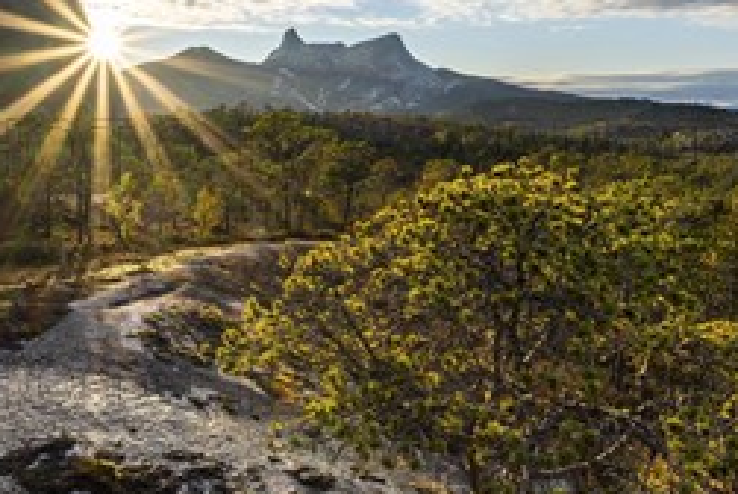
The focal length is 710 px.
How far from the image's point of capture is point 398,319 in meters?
8.67

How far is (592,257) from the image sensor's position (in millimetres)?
7716

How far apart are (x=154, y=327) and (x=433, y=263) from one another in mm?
22654

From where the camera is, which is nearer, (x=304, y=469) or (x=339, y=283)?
(x=339, y=283)

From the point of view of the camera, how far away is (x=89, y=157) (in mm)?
54172

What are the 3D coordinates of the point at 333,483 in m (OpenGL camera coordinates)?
(-1.16, -6.41, -19.77)

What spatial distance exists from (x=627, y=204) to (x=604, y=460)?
2.62 m

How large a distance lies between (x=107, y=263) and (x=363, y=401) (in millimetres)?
39364

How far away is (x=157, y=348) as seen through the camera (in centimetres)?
2670

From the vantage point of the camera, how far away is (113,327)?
27.5 m

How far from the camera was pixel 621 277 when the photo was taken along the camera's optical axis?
787 cm

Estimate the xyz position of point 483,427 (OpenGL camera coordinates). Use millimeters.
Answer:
(963, -1694, -7184)

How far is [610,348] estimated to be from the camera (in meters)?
8.54

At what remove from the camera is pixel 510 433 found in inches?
270

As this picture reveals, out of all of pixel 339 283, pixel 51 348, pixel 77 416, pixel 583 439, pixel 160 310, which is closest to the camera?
pixel 583 439

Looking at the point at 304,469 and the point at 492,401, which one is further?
the point at 304,469

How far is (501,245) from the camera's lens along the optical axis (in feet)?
25.9

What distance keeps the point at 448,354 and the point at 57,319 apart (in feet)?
77.0

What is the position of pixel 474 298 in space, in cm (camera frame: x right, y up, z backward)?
(101, -55, -813)

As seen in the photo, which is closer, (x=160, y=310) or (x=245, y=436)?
(x=245, y=436)

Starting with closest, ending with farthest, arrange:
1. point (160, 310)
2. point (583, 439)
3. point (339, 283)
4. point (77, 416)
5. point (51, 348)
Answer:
point (583, 439) → point (339, 283) → point (77, 416) → point (51, 348) → point (160, 310)

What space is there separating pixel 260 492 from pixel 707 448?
520 inches

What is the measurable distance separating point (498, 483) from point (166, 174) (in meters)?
62.0
